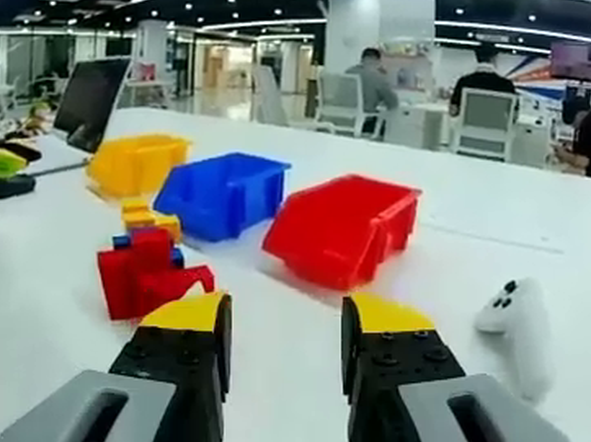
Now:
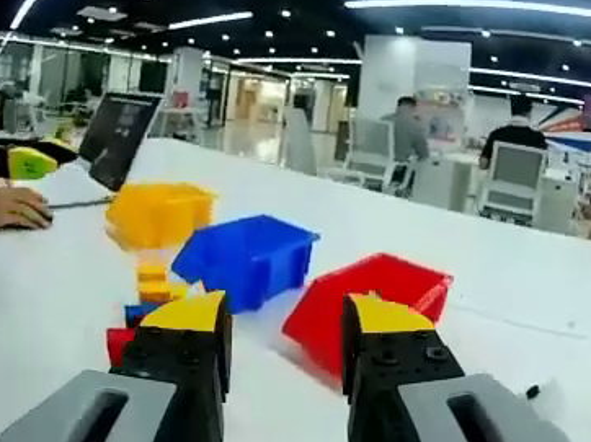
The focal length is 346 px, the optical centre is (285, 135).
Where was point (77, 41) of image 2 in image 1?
[41, 26]
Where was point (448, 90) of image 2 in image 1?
[414, 42]
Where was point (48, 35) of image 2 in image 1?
[11, 23]
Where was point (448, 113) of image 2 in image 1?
[415, 64]
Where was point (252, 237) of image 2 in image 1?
[226, 173]
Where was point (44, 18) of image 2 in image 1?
[7, 6]
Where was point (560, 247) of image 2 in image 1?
[534, 178]
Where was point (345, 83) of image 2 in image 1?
[311, 43]
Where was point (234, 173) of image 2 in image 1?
[206, 127]
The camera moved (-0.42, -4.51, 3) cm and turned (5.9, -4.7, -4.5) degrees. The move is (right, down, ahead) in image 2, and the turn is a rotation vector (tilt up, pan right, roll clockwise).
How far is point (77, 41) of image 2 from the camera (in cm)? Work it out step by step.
Same point in image 1: (41, 26)
Lens distortion: too large to triangulate
Depth ~ 488.3 cm
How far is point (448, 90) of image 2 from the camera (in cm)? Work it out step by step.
Same point in image 1: (414, 42)
Lens distortion: too large to triangulate
Depth ~ 379.4 cm
